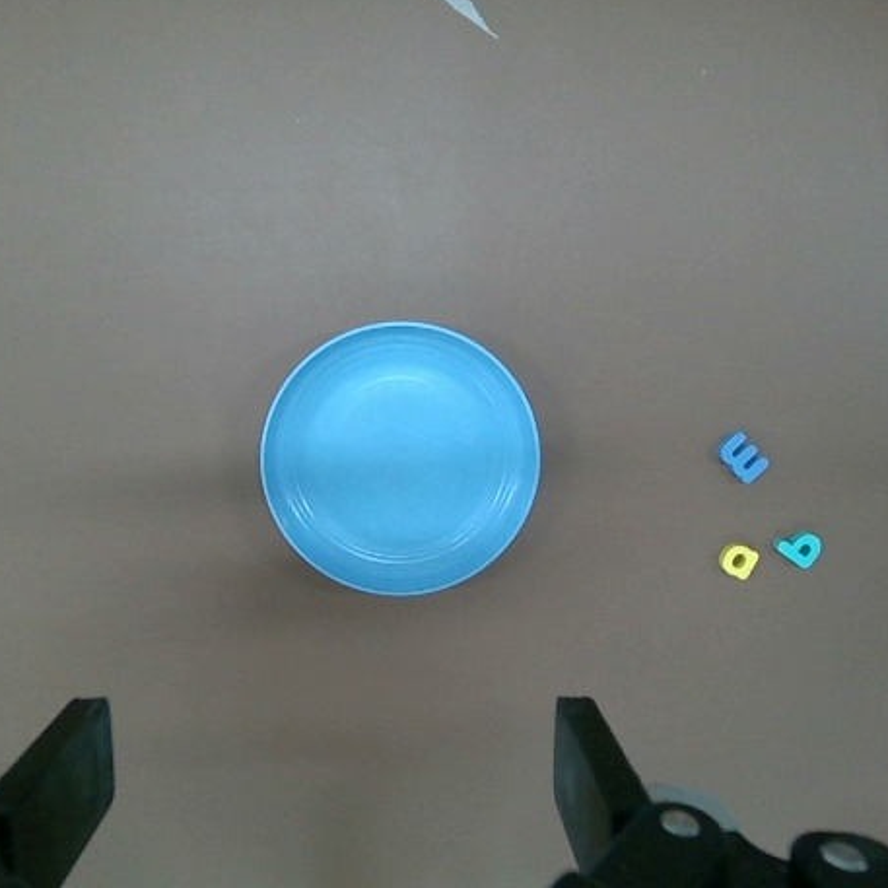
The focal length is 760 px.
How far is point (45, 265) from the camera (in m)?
0.53
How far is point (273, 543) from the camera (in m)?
0.56
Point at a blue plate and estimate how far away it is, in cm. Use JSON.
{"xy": [401, 449], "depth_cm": 55.1}
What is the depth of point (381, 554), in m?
0.56
